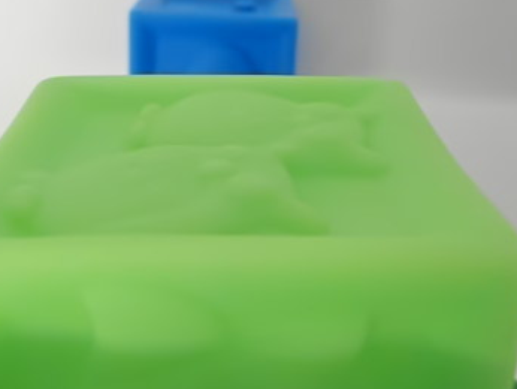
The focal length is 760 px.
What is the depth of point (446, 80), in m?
0.295
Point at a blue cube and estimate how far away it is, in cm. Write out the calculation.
Position in the image: (190, 30)
Endpoints: (130, 30), (296, 30)
Size in the image = 296 − 130 = 166 px
Actual size ≈ 5.3 cm
Distance from the camera = focal length × actual size ÷ size in the image = 760 × 5.3 ÷ 166 = 24.3 cm
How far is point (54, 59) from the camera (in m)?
0.294
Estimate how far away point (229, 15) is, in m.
0.240
